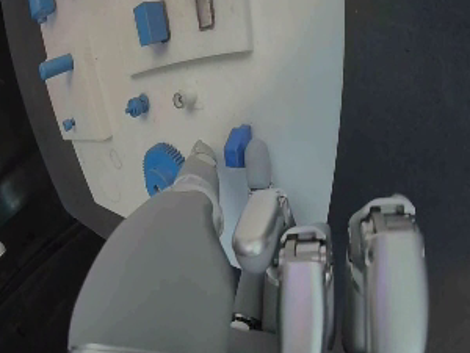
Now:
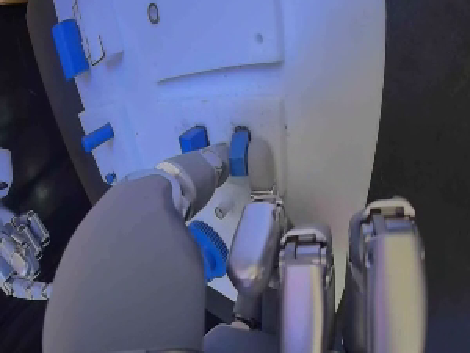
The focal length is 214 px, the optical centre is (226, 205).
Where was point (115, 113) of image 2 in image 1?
[76, 40]
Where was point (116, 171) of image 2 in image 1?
[75, 117]
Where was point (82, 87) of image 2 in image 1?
[47, 32]
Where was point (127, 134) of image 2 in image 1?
[87, 60]
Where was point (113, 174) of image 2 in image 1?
[72, 121]
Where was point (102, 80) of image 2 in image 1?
[67, 11]
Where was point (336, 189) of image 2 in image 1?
[310, 26]
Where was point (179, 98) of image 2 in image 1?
out of view
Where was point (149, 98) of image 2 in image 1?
[110, 5]
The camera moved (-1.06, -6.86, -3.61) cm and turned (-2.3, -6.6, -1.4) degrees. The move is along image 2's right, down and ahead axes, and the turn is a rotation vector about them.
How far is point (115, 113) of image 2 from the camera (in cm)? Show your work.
Match in image 1: (76, 40)
Lens distortion: too large to triangulate
Depth ~ 21.4 cm
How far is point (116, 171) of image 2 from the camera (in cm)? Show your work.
Match in image 1: (75, 117)
Lens distortion: too large to triangulate
Depth ~ 28.5 cm
